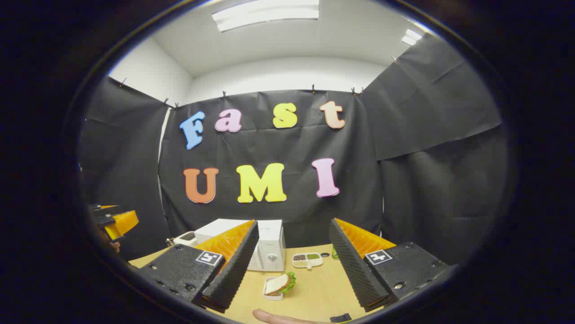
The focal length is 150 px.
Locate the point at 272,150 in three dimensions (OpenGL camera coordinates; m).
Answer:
(-0.121, 0.120, -1.045)

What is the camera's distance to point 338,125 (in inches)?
41.28

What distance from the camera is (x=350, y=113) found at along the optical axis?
1.049m

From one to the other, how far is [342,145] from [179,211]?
4.750 feet

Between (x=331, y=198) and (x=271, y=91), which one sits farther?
(x=271, y=91)

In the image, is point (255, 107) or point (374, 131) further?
point (255, 107)

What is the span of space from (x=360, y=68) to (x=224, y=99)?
2.103m

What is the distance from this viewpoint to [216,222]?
0.730 m

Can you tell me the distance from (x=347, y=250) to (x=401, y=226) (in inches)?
37.70

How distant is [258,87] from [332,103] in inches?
40.64

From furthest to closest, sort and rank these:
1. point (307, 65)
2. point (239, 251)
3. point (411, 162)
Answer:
1. point (307, 65)
2. point (411, 162)
3. point (239, 251)

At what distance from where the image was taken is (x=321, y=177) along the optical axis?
99.8cm

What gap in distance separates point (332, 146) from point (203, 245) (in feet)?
3.473

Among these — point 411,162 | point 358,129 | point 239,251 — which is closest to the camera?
point 239,251

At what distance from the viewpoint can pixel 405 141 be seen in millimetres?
642

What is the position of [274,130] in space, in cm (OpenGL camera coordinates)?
(-10.9, 30.0, -106.5)

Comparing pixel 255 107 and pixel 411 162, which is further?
pixel 255 107

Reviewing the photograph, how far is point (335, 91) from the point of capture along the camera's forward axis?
43.69 inches

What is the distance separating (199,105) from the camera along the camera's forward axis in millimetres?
1036

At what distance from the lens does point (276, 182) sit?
1.010 metres

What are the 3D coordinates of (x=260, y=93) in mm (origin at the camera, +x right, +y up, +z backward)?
(-253, 715, -1105)

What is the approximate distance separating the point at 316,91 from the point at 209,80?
1735mm

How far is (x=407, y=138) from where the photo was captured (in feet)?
2.046
